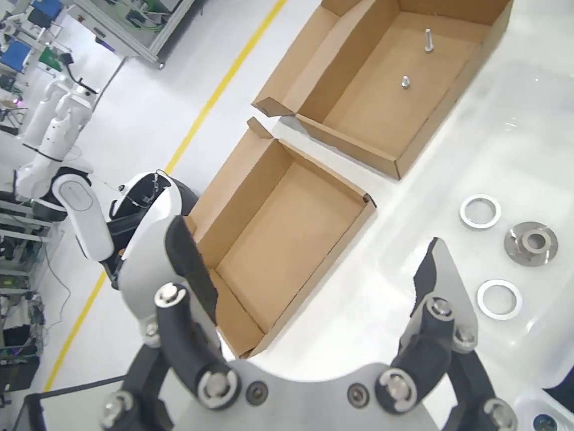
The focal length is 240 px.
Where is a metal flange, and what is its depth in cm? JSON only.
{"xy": [531, 244], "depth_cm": 27.7}
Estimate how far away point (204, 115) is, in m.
1.87
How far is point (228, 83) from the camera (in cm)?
182.9
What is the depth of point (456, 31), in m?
0.39
